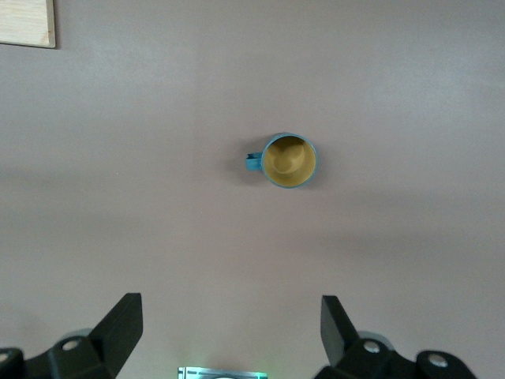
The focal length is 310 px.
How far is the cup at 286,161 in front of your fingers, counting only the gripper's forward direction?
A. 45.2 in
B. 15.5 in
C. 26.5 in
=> B. 15.5 in
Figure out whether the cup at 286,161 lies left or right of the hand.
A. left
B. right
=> B. right
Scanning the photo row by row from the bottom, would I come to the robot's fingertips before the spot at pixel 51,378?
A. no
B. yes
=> A. no
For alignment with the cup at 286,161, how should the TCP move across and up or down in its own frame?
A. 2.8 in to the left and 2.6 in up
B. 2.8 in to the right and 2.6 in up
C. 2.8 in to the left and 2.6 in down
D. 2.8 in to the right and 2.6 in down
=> B. 2.8 in to the right and 2.6 in up
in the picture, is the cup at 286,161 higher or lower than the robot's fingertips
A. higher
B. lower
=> A. higher
